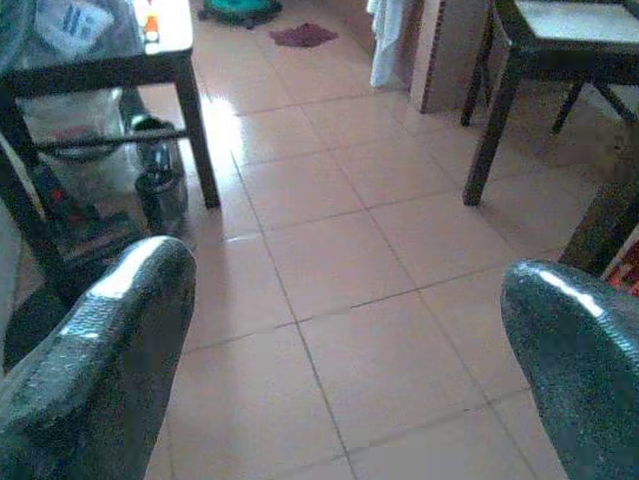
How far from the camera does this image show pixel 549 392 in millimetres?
86

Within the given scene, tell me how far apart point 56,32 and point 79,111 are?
0.680 feet

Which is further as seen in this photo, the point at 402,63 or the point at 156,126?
the point at 402,63

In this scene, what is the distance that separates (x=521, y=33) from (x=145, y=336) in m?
1.133

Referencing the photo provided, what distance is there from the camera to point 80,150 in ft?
3.442

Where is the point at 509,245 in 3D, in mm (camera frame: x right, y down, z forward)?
(461, 14, 1164)

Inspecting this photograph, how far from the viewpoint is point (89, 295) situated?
0.075 metres

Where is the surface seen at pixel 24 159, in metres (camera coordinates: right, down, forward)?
(-0.611, -0.166, 0.985)

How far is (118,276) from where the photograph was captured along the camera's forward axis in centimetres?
8.0

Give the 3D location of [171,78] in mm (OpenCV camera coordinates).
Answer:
(-293, -321, 947)

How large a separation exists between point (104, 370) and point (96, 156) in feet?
3.716

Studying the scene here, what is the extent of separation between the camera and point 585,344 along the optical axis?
7.7 cm

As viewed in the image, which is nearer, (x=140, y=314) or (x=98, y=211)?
(x=140, y=314)

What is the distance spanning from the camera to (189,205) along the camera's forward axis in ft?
4.071

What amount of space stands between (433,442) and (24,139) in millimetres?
982

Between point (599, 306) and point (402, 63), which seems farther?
point (402, 63)

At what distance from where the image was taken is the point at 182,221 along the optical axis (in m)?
1.076

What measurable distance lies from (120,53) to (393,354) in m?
0.770

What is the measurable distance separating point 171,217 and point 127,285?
3.304ft

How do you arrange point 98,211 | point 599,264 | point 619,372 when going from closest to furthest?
point 619,372 < point 599,264 < point 98,211

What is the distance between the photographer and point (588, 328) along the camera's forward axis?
0.077 m

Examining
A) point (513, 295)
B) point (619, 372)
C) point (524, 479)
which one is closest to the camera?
point (619, 372)

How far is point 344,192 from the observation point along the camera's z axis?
128.8 centimetres
